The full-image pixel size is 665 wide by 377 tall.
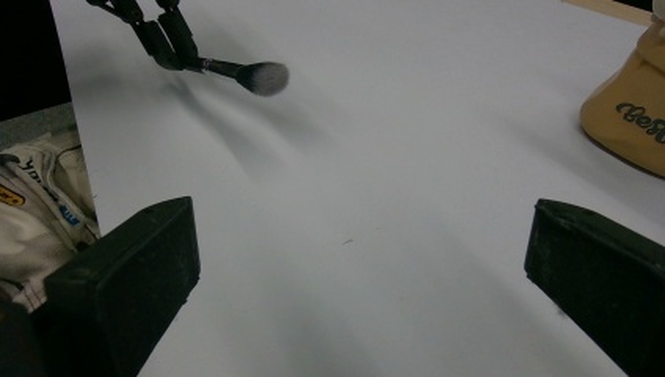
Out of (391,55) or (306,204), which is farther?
(391,55)

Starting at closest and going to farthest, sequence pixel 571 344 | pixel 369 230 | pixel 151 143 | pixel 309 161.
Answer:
pixel 571 344 < pixel 369 230 < pixel 309 161 < pixel 151 143

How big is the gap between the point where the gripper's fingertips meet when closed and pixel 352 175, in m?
0.113

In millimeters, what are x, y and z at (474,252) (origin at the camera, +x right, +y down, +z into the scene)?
(77, 35, 184)

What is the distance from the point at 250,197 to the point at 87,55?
280 millimetres

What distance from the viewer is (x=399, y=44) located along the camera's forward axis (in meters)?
0.335

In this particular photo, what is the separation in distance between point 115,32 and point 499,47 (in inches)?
16.19

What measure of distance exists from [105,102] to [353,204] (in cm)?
24.0

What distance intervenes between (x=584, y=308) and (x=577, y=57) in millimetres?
319

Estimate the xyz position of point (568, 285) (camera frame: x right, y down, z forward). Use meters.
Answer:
(0.055, 0.023, 0.079)

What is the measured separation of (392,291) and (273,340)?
0.062 m

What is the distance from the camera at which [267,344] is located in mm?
158

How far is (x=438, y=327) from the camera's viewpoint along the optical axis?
0.159 m

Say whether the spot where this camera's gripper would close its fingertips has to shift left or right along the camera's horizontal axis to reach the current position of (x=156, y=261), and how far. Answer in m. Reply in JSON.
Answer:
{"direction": "left", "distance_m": 0.045}

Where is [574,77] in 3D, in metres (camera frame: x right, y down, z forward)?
(0.205, -0.093, 0.285)

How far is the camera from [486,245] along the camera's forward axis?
186mm

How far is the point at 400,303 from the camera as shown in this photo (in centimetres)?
16.7

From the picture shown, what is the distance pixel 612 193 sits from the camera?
204 mm

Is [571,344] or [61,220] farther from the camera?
[61,220]

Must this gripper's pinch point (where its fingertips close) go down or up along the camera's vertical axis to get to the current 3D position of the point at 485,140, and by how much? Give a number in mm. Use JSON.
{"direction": "up", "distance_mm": 40}

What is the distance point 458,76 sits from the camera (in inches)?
11.56

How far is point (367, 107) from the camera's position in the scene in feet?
0.889

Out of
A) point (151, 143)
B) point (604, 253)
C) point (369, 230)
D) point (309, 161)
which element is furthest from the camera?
point (151, 143)

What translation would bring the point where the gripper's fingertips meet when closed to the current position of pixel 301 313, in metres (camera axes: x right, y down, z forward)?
(-0.023, 0.055, 0.054)

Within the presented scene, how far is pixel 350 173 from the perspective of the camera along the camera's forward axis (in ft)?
0.740

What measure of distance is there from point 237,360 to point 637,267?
14.9 cm

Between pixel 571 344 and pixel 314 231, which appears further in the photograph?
pixel 314 231
